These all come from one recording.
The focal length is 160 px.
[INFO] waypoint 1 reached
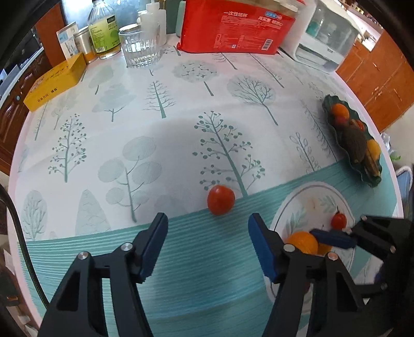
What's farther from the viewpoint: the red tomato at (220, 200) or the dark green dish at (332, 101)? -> The dark green dish
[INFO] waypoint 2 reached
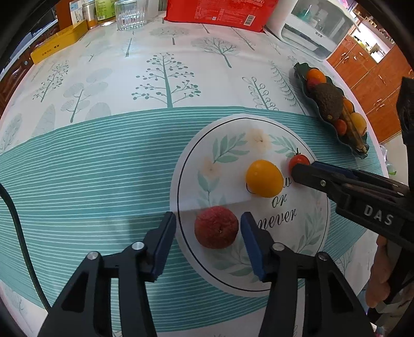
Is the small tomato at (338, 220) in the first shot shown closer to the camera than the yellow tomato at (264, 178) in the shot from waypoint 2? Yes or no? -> No
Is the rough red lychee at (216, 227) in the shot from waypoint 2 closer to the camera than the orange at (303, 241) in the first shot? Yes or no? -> Yes
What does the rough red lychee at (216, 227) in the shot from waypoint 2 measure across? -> 3.3 centimetres
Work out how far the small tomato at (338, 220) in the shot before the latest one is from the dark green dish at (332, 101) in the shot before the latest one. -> 28.7 centimetres
